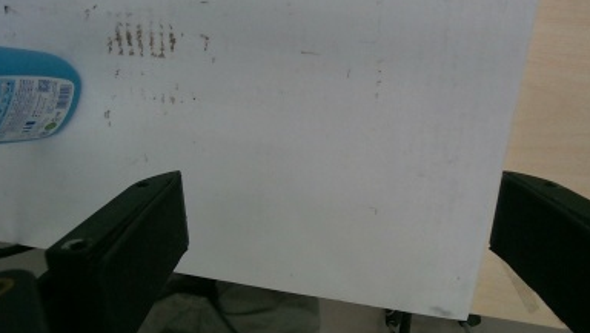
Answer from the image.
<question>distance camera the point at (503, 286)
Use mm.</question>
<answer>307</answer>
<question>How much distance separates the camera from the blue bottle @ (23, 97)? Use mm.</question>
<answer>289</answer>
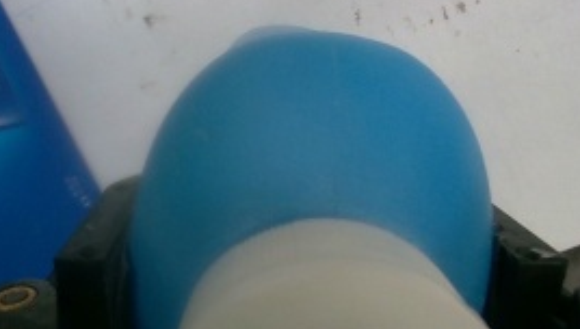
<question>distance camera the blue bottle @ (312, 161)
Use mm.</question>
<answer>74</answer>
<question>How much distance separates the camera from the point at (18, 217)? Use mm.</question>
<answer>223</answer>
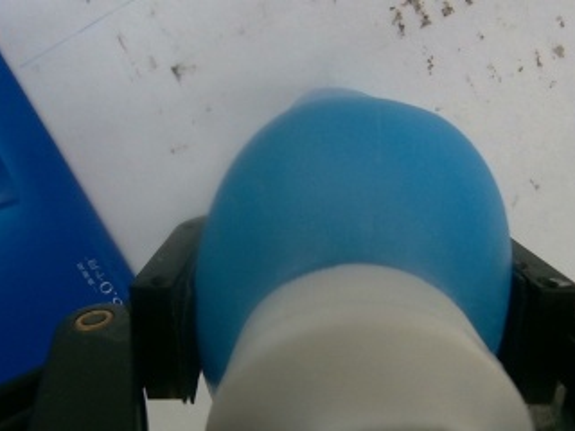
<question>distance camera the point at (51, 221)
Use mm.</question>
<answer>199</answer>
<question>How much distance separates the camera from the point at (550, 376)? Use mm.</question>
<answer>76</answer>
